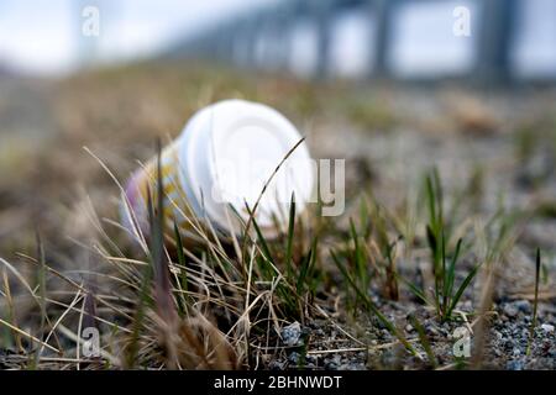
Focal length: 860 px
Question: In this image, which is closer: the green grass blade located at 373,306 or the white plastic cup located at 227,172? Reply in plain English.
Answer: The green grass blade, it seems.

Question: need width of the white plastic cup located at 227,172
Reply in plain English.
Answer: Roughly 8.1 centimetres.

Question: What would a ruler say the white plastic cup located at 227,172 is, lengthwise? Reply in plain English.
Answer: About 11.7 centimetres, I think.

